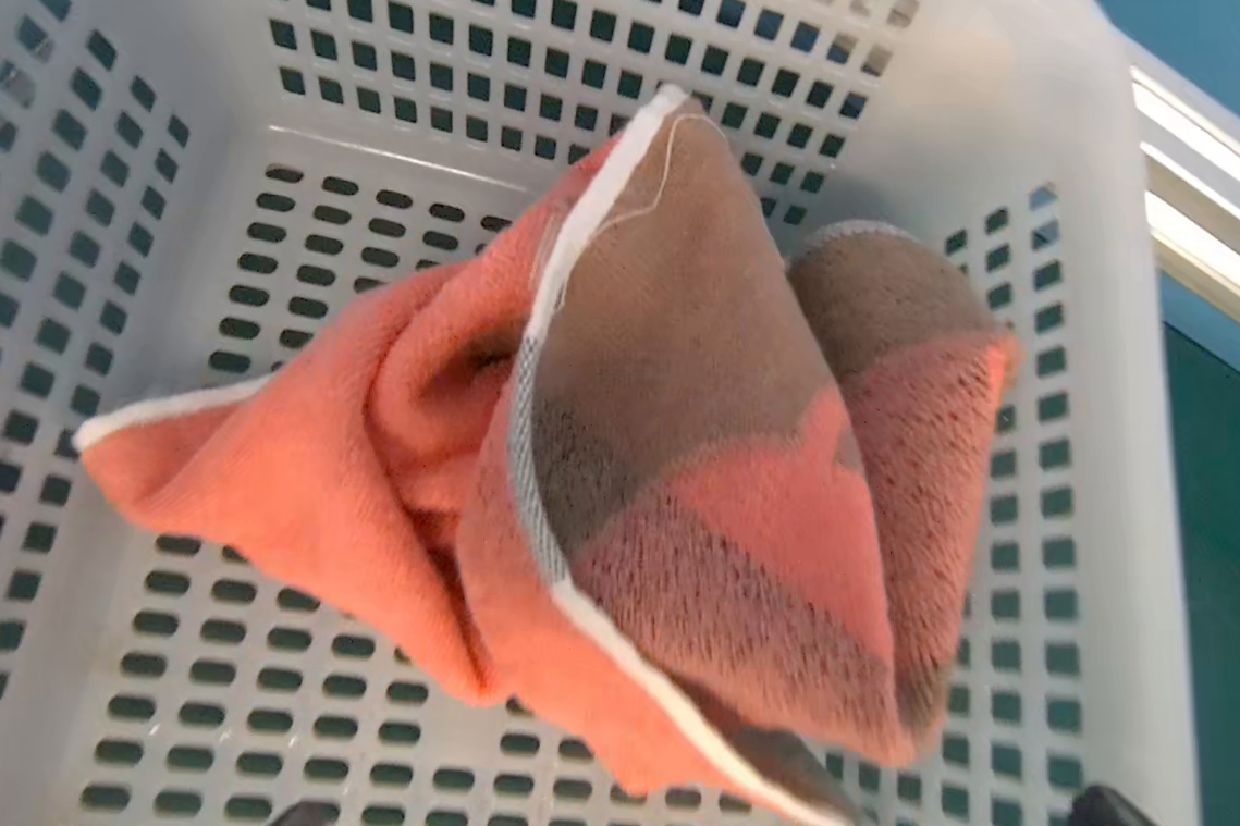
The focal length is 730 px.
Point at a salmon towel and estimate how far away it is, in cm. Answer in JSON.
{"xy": [614, 458], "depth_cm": 15.2}
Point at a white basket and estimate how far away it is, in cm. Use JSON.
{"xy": [56, 145], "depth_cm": 16.3}
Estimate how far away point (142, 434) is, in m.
0.18
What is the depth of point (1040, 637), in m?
0.15
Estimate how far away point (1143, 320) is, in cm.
15.3
